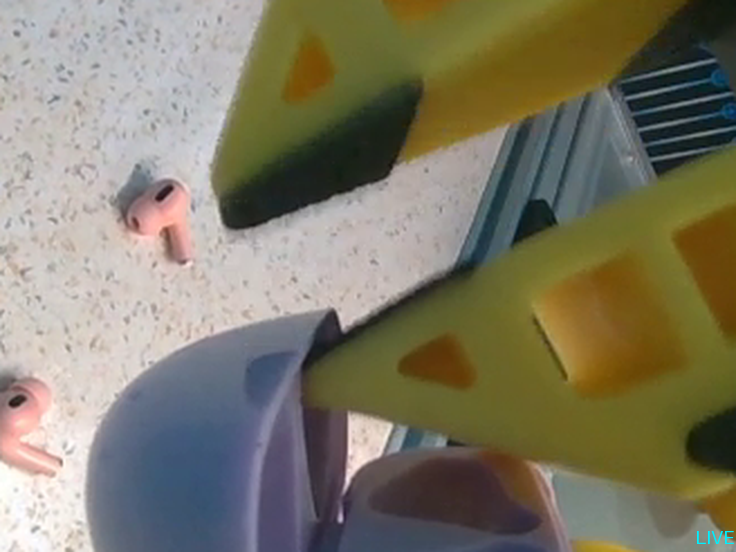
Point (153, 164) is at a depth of 325 mm.
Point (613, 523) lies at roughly 644 mm from the camera.
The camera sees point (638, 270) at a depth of 69 mm.
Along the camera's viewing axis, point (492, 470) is 83 mm out.
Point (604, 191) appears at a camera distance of 698 mm.
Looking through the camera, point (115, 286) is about 307 mm away.
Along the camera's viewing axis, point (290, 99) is 77 mm out.
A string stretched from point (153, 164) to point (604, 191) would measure 461 mm.
